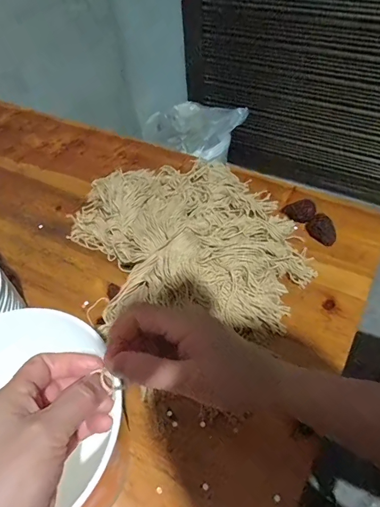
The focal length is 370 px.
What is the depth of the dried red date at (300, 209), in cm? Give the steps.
Opposite edges: (280, 211), (316, 211)
Physical size ≈ 5.1 cm
Apparent size = 316 − 280 = 36 px
Distance from the camera = focal length × physical size ÷ apparent size = 370 × 5.1 ÷ 36 = 52.4 cm
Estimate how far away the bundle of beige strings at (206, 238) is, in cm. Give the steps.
Opposite edges: (68, 238), (293, 238)
Physical size ≈ 29.6 cm
Apparent size = 293 − 68 = 225 px
Distance from the camera = focal length × physical size ÷ apparent size = 370 × 29.6 ÷ 225 = 48.7 cm
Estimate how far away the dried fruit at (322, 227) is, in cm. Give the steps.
Opposite edges: (311, 218), (334, 242)
Physical size ≈ 4.5 cm
Apparent size = √((334 − 311)² + (242 − 218)²) = 33 px
Distance from the camera = focal length × physical size ÷ apparent size = 370 × 4.5 ÷ 33 = 50.5 cm
